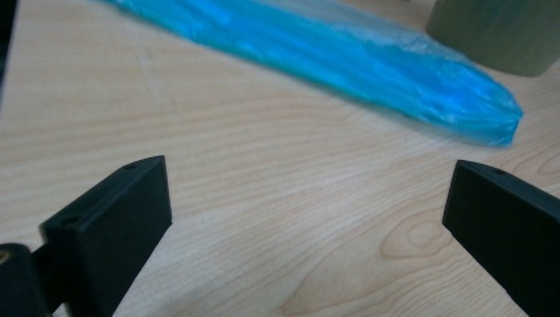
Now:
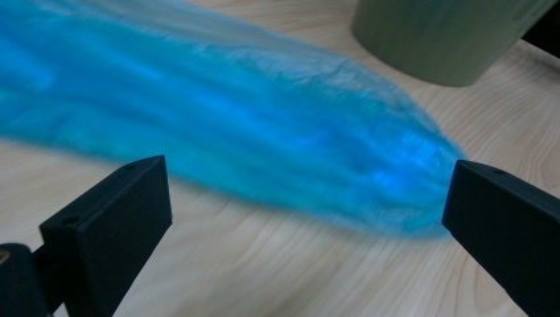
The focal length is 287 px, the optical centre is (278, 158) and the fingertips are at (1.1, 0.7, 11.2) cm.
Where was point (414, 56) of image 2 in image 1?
[479, 46]
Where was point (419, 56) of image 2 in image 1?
[483, 46]
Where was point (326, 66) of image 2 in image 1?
[405, 39]
